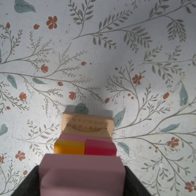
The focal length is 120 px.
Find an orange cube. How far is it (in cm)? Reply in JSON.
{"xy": [70, 147], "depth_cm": 11.5}
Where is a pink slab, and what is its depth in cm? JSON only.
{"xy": [82, 179], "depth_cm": 8.2}
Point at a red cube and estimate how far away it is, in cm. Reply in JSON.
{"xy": [100, 148], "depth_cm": 11.3}
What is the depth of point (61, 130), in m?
0.175
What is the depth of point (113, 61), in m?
0.171
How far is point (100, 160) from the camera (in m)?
0.090
